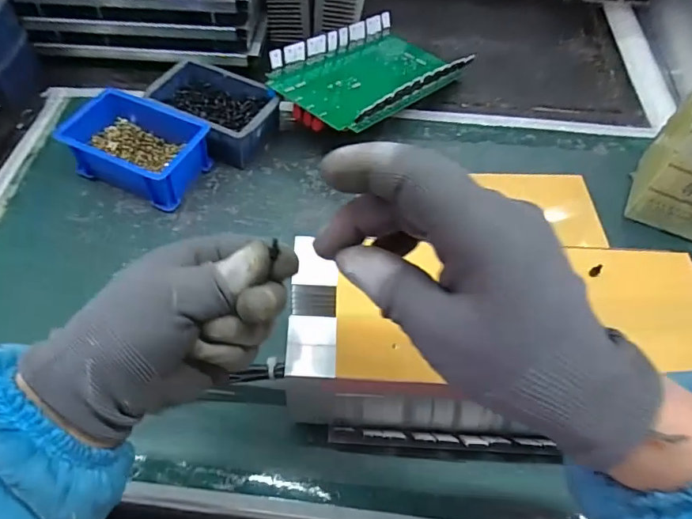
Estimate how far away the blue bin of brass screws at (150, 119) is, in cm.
53.3
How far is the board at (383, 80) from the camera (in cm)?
59.0
